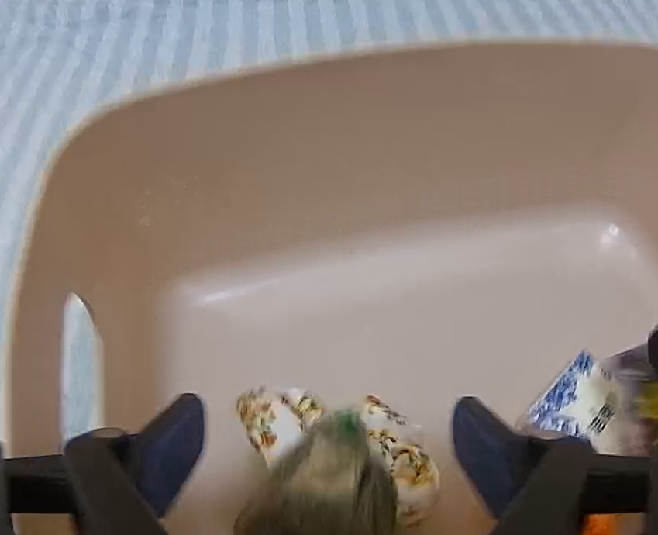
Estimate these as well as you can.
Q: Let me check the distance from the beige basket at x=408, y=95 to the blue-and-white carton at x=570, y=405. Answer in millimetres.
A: 144 millimetres
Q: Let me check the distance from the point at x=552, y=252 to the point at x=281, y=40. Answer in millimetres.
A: 239 millimetres
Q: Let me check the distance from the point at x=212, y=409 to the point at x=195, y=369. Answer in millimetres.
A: 21 millimetres
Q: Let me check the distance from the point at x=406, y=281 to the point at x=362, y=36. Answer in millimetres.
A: 211 millimetres
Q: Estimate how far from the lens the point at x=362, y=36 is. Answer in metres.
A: 0.398 metres
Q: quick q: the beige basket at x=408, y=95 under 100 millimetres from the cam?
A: no
